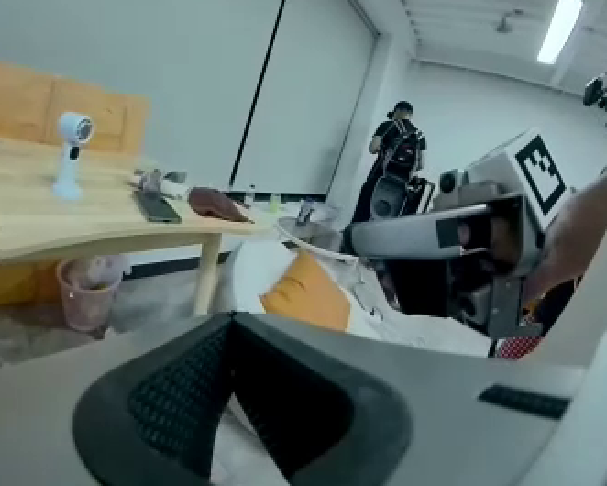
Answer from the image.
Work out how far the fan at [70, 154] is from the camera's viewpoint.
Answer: Around 0.409m
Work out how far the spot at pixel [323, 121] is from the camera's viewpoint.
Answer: Around 2.700m
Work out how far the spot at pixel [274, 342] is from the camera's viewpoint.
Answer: Around 0.093m
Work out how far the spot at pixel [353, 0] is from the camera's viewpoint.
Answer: Around 2.171m
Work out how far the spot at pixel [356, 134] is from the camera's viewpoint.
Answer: Around 3.247m
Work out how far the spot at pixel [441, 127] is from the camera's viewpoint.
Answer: Around 3.565m
